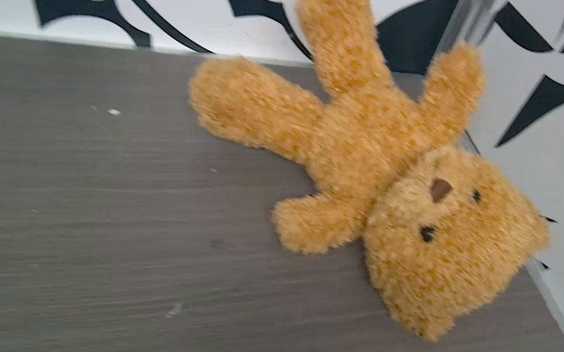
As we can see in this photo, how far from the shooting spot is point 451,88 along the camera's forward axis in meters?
0.307

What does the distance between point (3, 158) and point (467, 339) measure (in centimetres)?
40.9

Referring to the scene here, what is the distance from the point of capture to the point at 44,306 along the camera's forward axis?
283 mm

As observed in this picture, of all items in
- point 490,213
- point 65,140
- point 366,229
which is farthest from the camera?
point 65,140

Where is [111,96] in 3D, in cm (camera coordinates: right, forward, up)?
(-17.1, 43.2, 7.5)

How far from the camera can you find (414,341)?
0.973ft

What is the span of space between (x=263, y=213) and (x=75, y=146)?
0.176 metres

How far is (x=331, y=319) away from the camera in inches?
11.82

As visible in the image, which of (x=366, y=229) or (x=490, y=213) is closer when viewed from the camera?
(x=490, y=213)

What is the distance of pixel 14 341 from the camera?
0.875 feet

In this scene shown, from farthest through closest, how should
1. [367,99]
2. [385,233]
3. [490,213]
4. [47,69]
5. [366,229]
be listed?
[47,69] → [367,99] → [366,229] → [385,233] → [490,213]

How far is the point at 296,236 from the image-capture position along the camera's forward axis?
12.51 inches

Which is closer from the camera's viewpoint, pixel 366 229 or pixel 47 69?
pixel 366 229

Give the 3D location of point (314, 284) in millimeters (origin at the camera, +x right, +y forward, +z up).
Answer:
(28, 319, -84)

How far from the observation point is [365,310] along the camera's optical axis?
30.8cm

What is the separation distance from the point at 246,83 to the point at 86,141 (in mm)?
158

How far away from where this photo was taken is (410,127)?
1.035 ft

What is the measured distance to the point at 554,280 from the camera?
1.275 ft

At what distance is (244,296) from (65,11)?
385mm

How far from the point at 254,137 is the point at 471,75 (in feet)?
0.626

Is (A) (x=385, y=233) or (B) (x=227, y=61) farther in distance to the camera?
(B) (x=227, y=61)

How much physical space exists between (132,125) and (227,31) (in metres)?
0.190

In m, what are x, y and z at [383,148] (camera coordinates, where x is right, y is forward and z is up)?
(0.084, 0.316, 0.021)
